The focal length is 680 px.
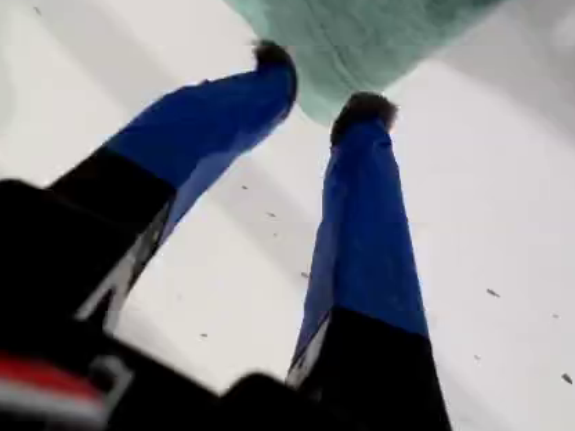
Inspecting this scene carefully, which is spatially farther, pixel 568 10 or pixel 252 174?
pixel 252 174

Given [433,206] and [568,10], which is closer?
[568,10]

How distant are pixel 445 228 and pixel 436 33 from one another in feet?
0.220

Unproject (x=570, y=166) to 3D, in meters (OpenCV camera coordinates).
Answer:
(0.077, -0.013, 0.179)

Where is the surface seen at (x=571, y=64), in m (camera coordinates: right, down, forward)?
(0.070, -0.037, 0.162)

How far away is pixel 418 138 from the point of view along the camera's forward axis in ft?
0.663

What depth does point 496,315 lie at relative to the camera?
226 mm

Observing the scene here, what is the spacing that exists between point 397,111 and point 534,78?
4.3 centimetres

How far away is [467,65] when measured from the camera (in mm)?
179

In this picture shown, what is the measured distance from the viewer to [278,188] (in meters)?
0.256

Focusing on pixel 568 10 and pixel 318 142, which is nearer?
pixel 568 10

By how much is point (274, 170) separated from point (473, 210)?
7.9 centimetres

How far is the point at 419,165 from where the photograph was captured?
0.208m

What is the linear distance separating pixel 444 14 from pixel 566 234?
0.073m

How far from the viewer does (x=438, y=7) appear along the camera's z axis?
172 mm

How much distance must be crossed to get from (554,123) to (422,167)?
0.150ft

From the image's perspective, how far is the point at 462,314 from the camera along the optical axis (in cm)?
23.4

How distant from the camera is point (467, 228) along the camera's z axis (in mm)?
211

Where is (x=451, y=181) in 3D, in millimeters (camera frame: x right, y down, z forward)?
(50, -10, 205)

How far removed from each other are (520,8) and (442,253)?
0.089 meters

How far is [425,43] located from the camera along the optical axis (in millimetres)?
181
